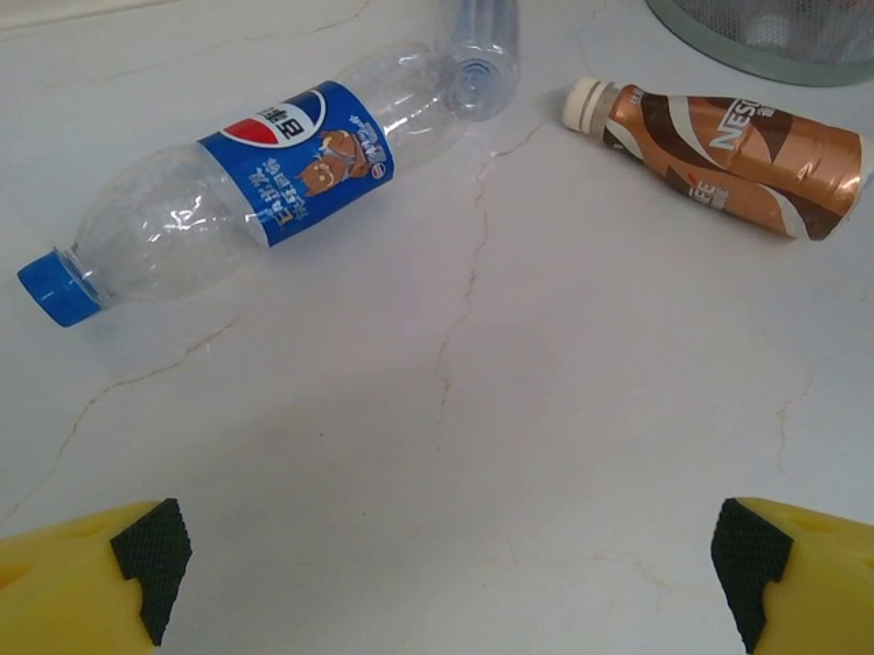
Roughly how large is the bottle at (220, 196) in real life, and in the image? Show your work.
Actual span ≈ 24.3 cm
Opposite edges: (36, 300), (452, 66)
Span in pixels = √((452 - 36)² + (300 - 66)²) = 477 px
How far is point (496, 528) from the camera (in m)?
0.221
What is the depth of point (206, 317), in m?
0.260
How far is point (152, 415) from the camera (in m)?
0.233
